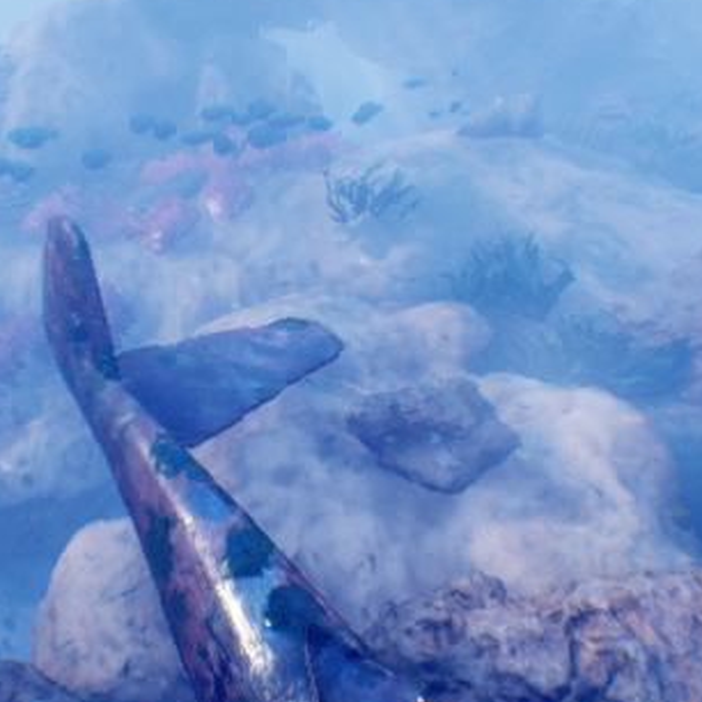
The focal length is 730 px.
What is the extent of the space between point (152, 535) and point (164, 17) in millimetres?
18032

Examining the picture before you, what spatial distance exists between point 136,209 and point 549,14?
1431 cm

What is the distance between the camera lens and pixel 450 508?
24.3ft

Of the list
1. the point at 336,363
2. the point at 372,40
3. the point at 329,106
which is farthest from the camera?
the point at 329,106

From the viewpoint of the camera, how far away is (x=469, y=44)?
2277 centimetres

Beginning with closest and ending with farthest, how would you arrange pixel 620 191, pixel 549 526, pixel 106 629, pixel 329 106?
pixel 106 629 < pixel 549 526 < pixel 620 191 < pixel 329 106

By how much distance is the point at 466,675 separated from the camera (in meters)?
5.11

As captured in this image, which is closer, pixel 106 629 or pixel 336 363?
pixel 106 629

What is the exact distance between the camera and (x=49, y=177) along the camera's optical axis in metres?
16.8

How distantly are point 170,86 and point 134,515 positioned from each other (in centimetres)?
1572

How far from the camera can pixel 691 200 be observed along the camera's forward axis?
16743 mm

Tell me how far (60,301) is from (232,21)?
15661 mm

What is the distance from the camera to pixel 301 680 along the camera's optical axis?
405cm

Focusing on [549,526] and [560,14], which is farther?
[560,14]

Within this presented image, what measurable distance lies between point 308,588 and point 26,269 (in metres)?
12.0

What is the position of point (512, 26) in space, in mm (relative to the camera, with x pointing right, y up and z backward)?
(4591, 9573, -22235)

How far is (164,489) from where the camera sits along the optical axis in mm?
5369

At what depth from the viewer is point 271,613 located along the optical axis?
14.4ft

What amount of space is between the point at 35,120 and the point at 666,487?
15.8m

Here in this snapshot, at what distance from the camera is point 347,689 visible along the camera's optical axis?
3834 millimetres

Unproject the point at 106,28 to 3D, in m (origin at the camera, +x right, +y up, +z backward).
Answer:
(-6.40, 8.40, -18.19)

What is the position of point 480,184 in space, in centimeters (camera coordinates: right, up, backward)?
(248, 334, -1511)

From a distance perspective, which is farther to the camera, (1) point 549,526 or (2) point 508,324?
(2) point 508,324
